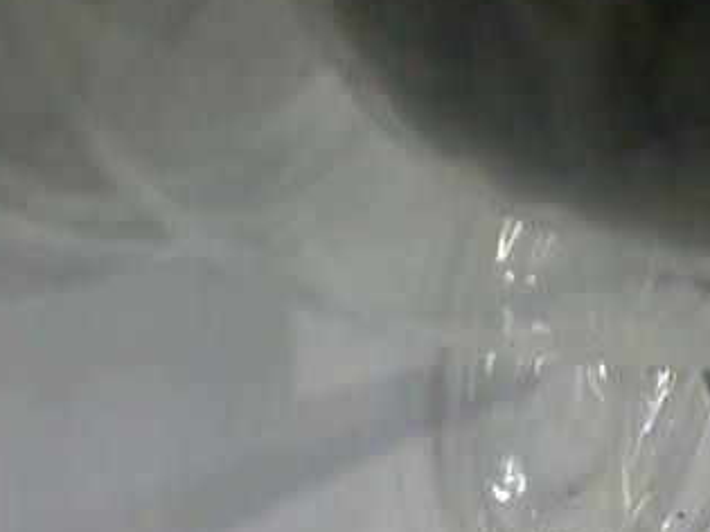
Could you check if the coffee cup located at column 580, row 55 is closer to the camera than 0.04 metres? No.
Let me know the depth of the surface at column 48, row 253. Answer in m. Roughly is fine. About 0.14 metres.
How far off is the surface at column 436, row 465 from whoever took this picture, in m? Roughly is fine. About 0.20 metres.
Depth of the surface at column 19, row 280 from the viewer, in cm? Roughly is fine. About 13 centimetres.
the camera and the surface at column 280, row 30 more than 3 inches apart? Yes.
